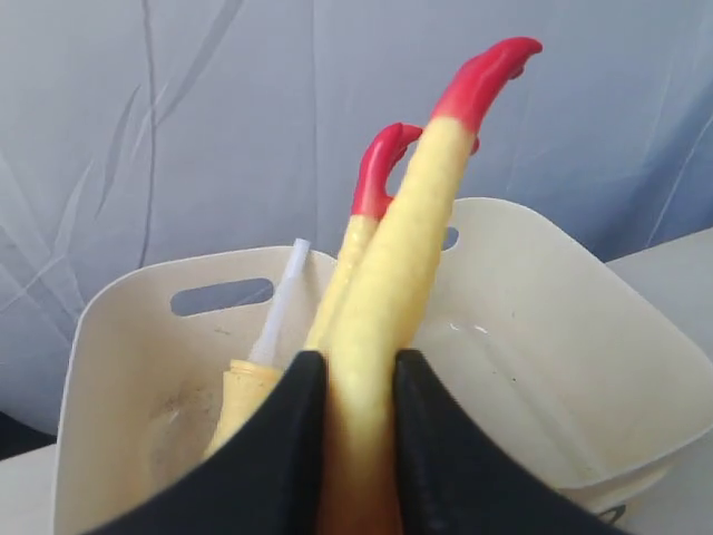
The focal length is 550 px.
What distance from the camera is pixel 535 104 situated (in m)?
0.626

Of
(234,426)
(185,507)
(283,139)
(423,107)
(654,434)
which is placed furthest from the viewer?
(423,107)

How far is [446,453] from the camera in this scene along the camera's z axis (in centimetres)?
7.7

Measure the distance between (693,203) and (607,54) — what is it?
416 mm

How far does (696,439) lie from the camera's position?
11.76 inches

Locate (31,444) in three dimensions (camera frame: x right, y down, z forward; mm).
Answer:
(-425, 265, 729)

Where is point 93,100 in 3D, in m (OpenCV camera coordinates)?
(-0.204, -0.110, 0.430)

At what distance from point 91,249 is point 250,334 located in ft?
0.605

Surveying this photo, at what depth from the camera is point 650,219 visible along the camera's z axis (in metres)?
0.879

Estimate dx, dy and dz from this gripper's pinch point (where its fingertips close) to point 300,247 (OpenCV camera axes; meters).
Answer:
(-0.043, -0.028, 0.293)

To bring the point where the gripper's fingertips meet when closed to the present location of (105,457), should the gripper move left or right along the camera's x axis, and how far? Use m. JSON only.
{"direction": "left", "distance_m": 0.145}

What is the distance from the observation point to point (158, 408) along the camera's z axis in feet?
1.460

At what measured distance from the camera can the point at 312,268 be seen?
412mm

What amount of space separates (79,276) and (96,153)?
0.447 feet

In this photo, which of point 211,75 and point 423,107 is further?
point 423,107

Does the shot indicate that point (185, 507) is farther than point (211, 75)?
No

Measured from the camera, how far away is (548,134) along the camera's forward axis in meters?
0.664

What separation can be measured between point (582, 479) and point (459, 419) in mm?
408

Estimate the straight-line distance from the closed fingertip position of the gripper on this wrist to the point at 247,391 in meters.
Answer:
0.257

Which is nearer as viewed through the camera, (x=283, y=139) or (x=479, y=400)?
(x=479, y=400)

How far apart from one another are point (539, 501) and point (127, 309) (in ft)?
1.177

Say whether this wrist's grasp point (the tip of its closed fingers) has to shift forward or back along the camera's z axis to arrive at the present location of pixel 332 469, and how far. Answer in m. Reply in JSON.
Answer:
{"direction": "back", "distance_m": 0.022}

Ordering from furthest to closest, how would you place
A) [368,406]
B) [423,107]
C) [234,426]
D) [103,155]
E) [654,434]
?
[423,107] → [103,155] → [654,434] → [234,426] → [368,406]

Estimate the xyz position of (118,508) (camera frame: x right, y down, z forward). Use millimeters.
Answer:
(-136, 153, 318)

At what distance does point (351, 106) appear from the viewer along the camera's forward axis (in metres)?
0.530

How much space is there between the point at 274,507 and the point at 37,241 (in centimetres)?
50.7

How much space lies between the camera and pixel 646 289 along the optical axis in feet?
2.075
